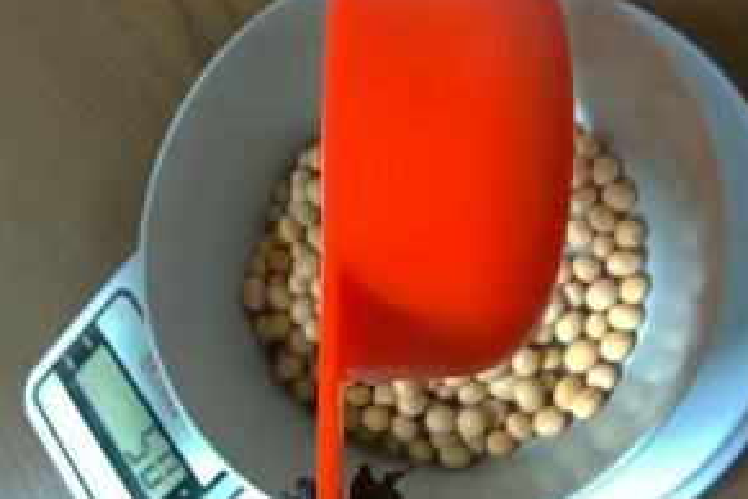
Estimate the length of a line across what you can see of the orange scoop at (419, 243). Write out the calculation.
Actual size ~ 3.0 cm
Opposite edges: (322, 242), (561, 246)
Size in pixels = sqrt((561 - 322)**2 + (246 - 242)**2) = 239 px
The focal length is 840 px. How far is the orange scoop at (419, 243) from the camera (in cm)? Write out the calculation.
Distance from the camera = focal length * actual size / size in pixels = 840 * 3.0 / 239 = 10.5 cm
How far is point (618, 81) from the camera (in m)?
0.164
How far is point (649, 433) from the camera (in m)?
0.141
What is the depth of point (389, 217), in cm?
9.9
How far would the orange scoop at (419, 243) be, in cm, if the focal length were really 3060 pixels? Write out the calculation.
Distance from the camera = focal length * actual size / size in pixels = 3060 * 3.0 / 239 = 38.4 cm
